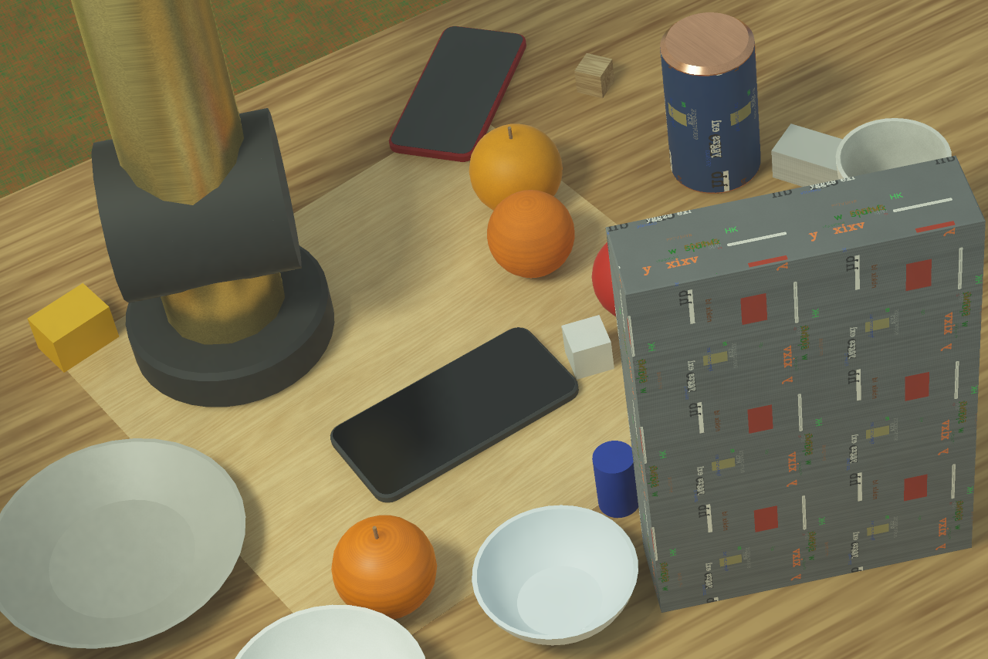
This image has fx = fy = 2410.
The bowl seen at (555, 574): how wide? Answer in feet. Digits only.
Answer:
0.3
Quick check: width of the can seen at (711, 102)? Answer in feet. Digits only.
Answer:
0.2
If I'm looking through this camera, how far away is the phone seen at (453, 413)? Answer in feet. Digits only.
Answer:
5.3
depth of the can seen at (711, 102)
Answer in feet. Digits only.
Answer:
5.5
What would the can seen at (711, 102) measure tip to tip? Answer in feet. Digits only.
Answer:
0.4
